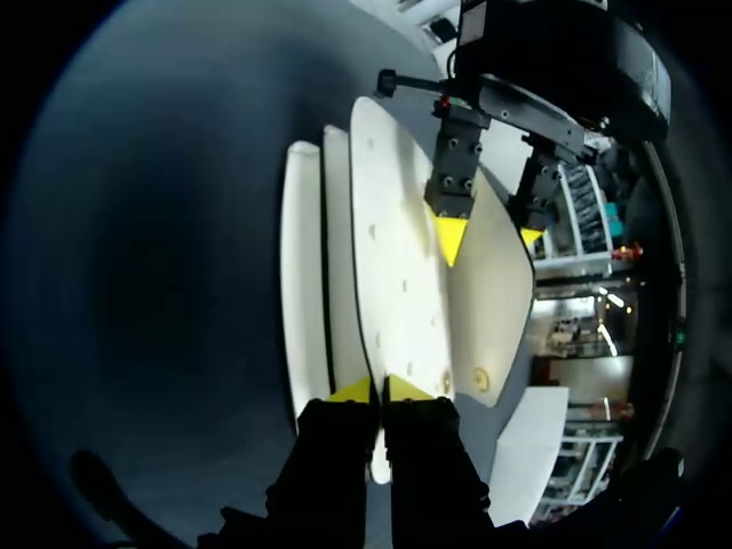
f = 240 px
How much distance separates the camera from the point at x=247, y=172?
11.8 cm.

Estimate the camera's range to the point at x=334, y=119.
16.7 cm.

Give me the depth of the point at x=237, y=109.
10.8 cm.

Which of the point at x=211, y=126 or the point at x=522, y=224 is the shorter distance from the camera?
The point at x=211, y=126.

